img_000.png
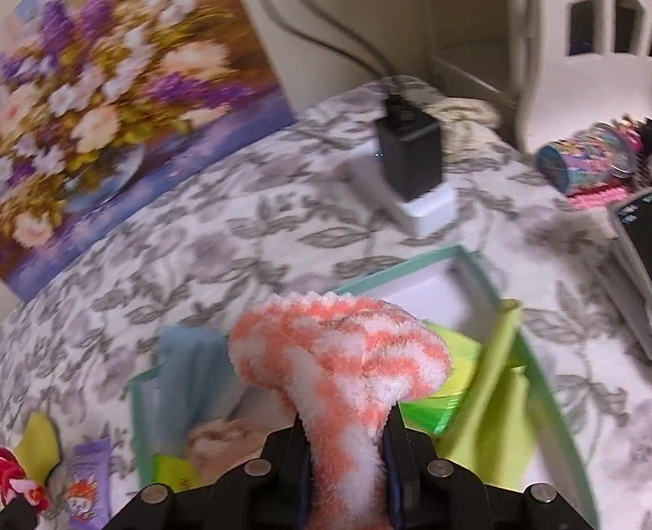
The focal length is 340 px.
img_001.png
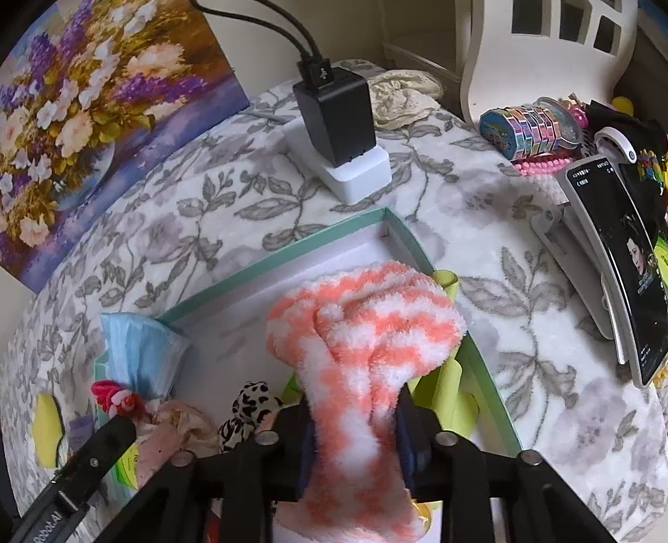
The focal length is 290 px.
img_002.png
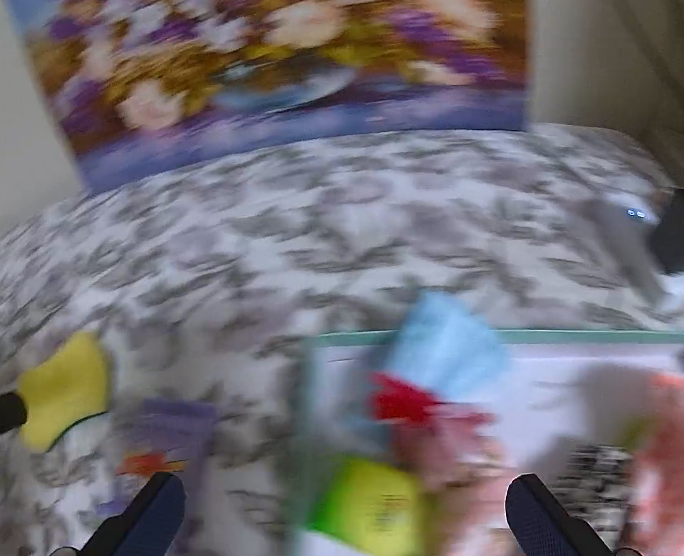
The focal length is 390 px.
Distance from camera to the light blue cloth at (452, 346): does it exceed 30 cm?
no

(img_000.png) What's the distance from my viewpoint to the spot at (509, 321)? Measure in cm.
17.8 cm

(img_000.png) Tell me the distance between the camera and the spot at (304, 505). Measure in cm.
6.7 cm

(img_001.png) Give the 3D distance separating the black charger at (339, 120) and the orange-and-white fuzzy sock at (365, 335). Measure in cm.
13.9 cm

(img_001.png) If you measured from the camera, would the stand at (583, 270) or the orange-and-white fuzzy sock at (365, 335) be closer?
the orange-and-white fuzzy sock

